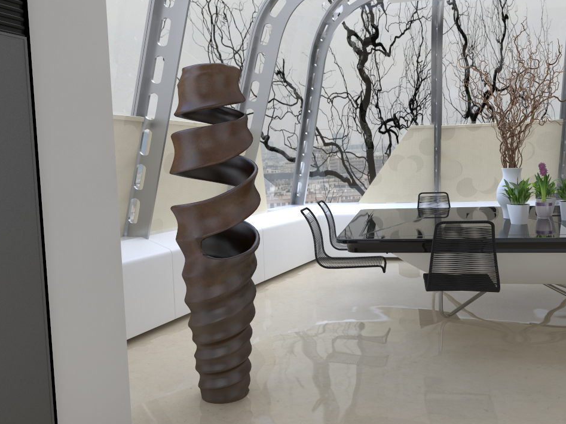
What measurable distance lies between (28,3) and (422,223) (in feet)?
11.1

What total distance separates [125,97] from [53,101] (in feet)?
6.95

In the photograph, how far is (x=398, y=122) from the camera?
23.0 ft

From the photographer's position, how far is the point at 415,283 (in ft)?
18.4

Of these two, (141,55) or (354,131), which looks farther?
(354,131)

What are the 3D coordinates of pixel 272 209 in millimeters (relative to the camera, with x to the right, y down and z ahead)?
(-133, -36, 6921)

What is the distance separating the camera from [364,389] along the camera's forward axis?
301cm

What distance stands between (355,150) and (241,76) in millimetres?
2302

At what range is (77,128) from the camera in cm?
224

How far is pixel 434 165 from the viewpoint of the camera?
7.09 metres

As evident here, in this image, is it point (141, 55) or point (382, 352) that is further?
point (141, 55)

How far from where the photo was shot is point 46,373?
2.09 meters

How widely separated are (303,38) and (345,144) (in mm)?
1553

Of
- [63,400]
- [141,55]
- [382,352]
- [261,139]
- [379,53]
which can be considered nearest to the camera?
[63,400]

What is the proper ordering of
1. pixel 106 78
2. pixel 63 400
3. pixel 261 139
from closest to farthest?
1. pixel 63 400
2. pixel 106 78
3. pixel 261 139

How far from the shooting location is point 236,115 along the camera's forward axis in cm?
301

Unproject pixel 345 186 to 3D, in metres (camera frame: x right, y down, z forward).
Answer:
(0.87, -0.37, 7.46)

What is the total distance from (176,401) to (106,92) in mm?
1704

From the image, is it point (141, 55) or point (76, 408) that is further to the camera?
point (141, 55)

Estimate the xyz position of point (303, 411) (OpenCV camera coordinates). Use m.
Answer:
(0.11, 1.04, 2.77)

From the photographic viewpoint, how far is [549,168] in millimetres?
6778

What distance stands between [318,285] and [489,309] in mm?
1794

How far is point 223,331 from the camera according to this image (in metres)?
2.82
